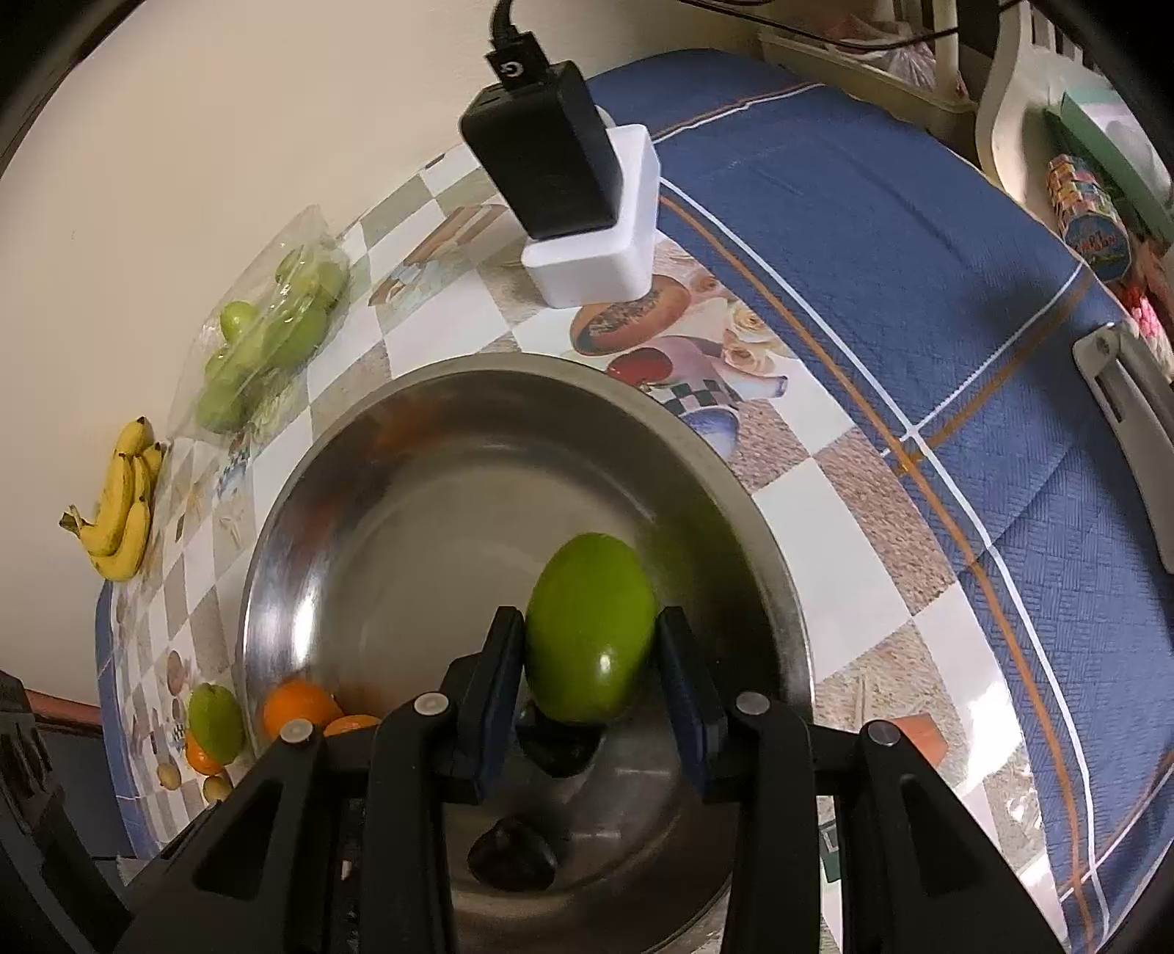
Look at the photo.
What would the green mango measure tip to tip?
about 5.2 cm

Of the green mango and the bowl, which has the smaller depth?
the green mango

